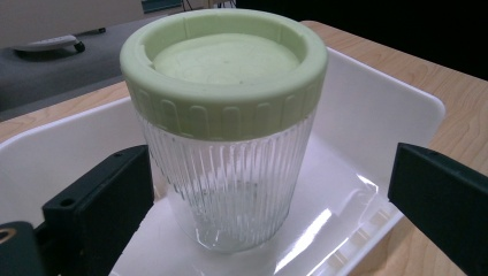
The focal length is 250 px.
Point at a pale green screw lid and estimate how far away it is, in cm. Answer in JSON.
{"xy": [244, 110], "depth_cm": 7.3}
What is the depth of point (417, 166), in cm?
7.9
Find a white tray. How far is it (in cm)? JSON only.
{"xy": [376, 113], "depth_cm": 19.4}
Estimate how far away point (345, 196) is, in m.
0.208
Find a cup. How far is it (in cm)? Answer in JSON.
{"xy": [225, 67], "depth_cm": 10.2}
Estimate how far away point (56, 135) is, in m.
0.138
